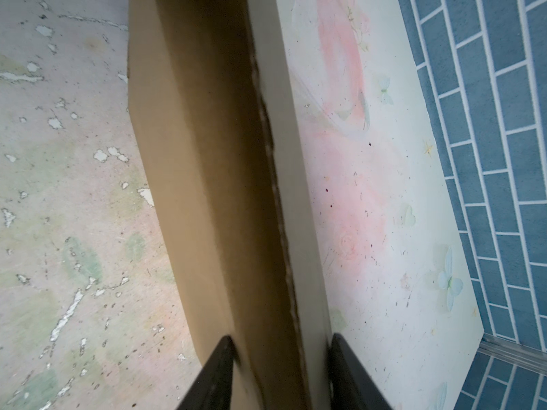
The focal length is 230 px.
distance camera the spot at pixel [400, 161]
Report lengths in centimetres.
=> That's 38.3 centimetres.
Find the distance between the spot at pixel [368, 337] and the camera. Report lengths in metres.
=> 0.319 metres, roughly.
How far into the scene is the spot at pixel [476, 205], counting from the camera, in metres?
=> Around 0.470 metres.
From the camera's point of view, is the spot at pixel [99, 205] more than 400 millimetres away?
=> no
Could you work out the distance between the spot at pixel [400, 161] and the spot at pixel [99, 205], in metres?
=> Roughly 0.405 metres in a straight line.
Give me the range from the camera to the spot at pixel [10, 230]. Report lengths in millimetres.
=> Its depth is about 149 millimetres.
